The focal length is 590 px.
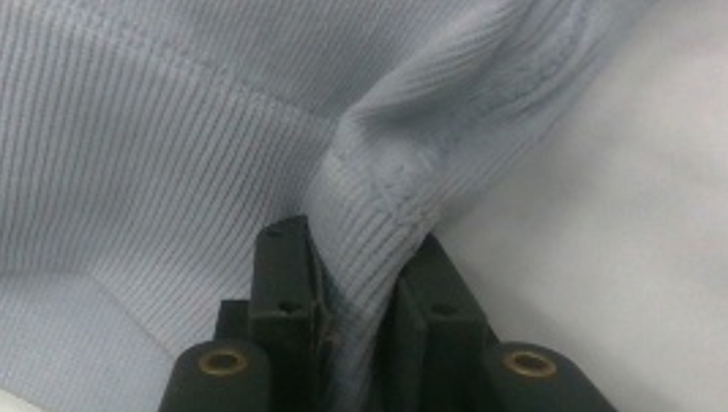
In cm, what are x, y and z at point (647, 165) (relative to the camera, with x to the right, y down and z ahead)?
(5.7, -0.8, 12.9)

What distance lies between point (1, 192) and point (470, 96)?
0.262 ft

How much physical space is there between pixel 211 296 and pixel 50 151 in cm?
3.7

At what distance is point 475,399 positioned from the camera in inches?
2.85

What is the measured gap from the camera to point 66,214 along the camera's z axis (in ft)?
0.33

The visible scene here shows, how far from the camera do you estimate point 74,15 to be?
0.09 meters

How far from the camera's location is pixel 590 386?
0.228 ft

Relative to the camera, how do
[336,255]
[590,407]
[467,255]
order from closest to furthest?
[590,407]
[336,255]
[467,255]

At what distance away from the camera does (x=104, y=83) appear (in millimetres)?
91

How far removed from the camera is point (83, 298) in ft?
0.36

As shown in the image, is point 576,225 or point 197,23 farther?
point 576,225

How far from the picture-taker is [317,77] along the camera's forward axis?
0.328 feet

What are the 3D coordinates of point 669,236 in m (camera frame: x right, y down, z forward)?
(0.058, 0.006, 0.123)

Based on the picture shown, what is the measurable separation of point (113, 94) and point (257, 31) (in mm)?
25

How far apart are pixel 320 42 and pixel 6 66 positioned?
0.05 meters

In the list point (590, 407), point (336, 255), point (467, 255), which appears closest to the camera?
point (590, 407)

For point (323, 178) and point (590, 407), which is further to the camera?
point (323, 178)

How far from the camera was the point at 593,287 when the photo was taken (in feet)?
0.40

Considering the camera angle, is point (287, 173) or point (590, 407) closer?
point (590, 407)

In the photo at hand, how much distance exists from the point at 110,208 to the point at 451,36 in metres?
0.07

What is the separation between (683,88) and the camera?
135 mm

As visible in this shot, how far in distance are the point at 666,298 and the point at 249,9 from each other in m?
0.09

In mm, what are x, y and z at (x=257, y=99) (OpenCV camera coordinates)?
(-18, -17, 97)
